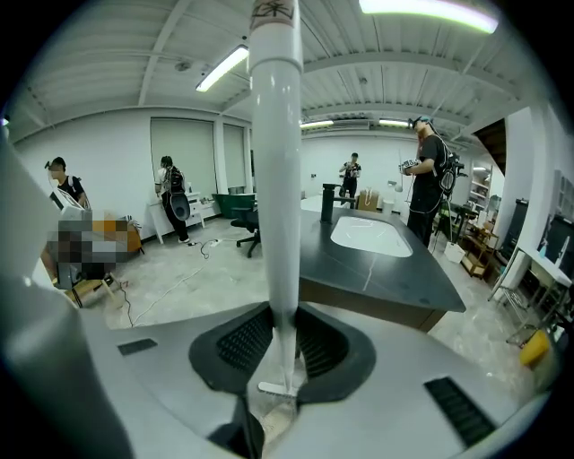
Compute the depth of the point at (176, 278) in camera coordinates. I need it in meters. A rough figure will do.
Answer:
Around 1.3 m
Is the point at (223, 268) out past 3 m from the camera? Write 1 for yes and 0 for no.
Answer:
0
What's the spatial distance between the point at (176, 278) and the point at (223, 268), in meters? A rough figure will do.
Answer:
Around 0.6 m
